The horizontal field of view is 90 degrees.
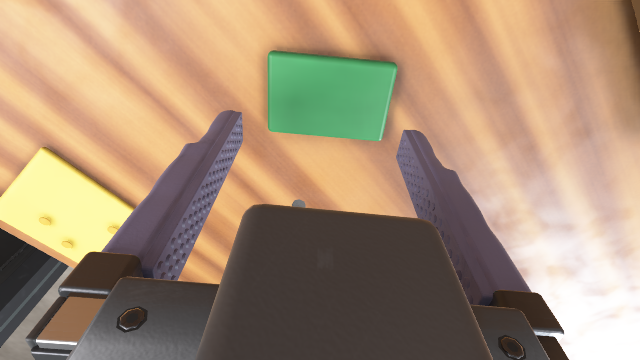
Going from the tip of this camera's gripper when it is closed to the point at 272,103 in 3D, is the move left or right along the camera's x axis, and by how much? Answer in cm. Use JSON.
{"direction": "left", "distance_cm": 2.9}

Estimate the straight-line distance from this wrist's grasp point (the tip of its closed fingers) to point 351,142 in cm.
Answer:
4.8

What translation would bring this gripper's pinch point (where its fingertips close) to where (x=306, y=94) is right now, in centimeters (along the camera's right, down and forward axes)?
(-0.9, -2.6, 1.8)

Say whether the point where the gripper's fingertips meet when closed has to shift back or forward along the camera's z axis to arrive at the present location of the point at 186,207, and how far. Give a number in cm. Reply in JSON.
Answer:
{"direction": "back", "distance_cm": 7.0}

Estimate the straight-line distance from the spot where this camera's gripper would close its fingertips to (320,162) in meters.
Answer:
0.054

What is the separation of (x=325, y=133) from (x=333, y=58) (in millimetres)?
44

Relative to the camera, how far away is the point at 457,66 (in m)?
0.183

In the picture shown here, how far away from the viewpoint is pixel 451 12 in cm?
16.7

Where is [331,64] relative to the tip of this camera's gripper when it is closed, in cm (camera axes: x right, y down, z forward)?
(0.5, -4.0, 0.8)

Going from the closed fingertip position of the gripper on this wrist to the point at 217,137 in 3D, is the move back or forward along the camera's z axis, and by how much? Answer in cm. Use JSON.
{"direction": "back", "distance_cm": 3.3}

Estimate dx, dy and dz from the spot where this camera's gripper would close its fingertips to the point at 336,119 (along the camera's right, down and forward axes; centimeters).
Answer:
(0.9, -1.3, 2.6)

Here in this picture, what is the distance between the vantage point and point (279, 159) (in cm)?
21.9

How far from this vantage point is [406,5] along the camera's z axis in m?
0.166

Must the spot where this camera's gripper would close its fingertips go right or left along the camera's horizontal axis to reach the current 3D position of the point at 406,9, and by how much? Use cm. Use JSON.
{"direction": "right", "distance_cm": 4.4}

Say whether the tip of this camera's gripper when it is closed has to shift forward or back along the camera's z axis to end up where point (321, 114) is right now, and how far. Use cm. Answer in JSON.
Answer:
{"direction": "forward", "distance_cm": 2.5}

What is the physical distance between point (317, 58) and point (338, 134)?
1.84 inches

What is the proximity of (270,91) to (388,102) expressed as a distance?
6.8cm

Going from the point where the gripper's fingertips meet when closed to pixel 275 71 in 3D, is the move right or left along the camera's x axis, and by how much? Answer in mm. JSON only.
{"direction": "left", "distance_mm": 26}

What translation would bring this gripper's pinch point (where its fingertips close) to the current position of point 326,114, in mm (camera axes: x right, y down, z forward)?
(3, -16, 25)

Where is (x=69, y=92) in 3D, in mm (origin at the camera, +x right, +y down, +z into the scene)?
(-152, -53, 196)
